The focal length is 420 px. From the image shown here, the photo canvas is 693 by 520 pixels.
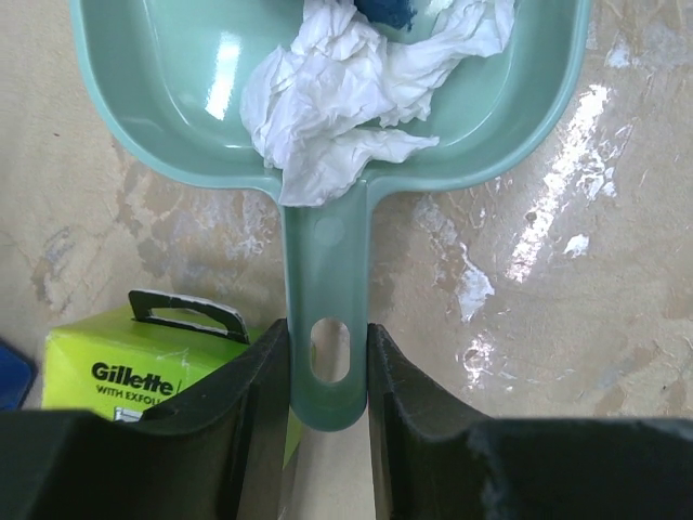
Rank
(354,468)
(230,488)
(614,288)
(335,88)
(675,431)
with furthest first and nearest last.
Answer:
(354,468) → (614,288) → (335,88) → (230,488) → (675,431)

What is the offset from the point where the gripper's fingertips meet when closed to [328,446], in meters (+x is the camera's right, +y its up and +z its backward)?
(-0.004, -0.066, -0.060)

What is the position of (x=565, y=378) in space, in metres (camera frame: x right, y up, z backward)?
(0.095, -0.051, -0.187)

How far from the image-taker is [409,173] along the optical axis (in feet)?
0.41

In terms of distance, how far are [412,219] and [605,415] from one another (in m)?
0.12

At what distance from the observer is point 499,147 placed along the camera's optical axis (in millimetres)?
124

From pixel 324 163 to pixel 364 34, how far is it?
0.122ft

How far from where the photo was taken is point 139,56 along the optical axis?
0.434 feet

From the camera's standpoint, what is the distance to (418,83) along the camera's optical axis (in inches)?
4.89

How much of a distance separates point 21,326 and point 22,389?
0.111 ft

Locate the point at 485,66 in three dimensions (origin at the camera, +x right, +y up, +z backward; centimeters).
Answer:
(4.3, 6.3, -13.5)

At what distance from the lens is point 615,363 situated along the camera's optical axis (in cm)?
18.3

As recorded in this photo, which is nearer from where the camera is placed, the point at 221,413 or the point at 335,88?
the point at 221,413

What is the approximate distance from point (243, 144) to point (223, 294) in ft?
0.29

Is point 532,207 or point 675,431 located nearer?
point 675,431

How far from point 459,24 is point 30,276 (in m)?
0.24

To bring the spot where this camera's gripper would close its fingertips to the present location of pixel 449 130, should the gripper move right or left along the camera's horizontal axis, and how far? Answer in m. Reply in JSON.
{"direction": "right", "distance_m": 0.041}

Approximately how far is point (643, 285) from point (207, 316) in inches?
7.33

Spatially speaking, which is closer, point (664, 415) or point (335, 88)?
point (335, 88)

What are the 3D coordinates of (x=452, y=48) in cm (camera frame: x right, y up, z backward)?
(2.8, 6.2, -12.1)

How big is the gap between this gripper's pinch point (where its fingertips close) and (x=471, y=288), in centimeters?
7.4

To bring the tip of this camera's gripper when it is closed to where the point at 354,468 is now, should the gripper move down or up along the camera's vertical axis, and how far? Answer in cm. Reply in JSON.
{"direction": "down", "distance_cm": 7.7}

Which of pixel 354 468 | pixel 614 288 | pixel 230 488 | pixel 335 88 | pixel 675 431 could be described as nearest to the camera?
pixel 675 431

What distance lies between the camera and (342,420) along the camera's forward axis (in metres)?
0.14

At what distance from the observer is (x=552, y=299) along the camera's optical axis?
0.18 meters

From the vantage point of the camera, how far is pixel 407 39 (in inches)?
5.23

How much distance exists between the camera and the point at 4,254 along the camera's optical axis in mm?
225
